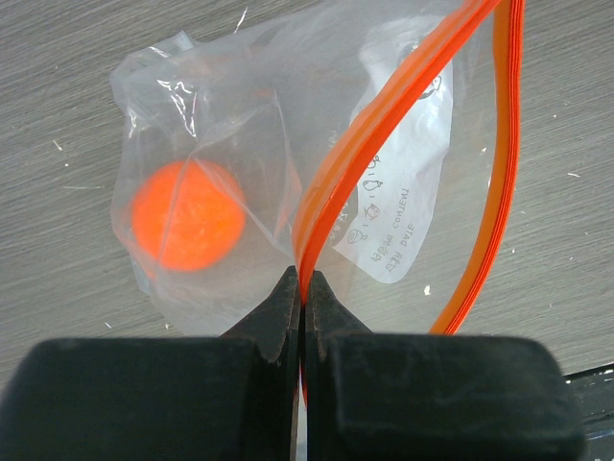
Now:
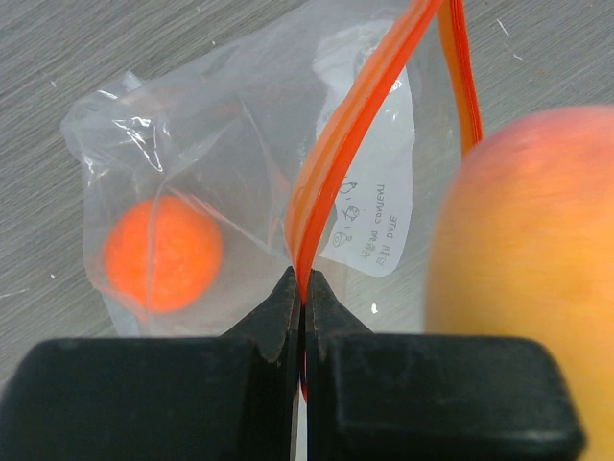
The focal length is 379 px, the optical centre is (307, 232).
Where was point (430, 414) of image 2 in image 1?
on the gripper
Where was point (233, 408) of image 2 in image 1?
on the gripper
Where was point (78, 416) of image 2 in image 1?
on the gripper
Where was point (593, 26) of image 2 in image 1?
out of view
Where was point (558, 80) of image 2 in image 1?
out of view
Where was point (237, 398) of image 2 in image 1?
on the gripper
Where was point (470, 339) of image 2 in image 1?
on the gripper
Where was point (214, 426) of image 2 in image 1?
on the gripper
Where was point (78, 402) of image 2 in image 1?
on the gripper
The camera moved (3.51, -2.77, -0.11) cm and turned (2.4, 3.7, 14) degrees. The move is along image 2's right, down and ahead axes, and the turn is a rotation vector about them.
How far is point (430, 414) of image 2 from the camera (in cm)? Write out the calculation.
Match in image 1: it moves with the camera, so can't triangulate
Estimated depth ≈ 3.1 cm
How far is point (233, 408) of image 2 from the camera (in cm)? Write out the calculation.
Match in image 1: it moves with the camera, so can't triangulate
Estimated depth ≈ 3.3 cm
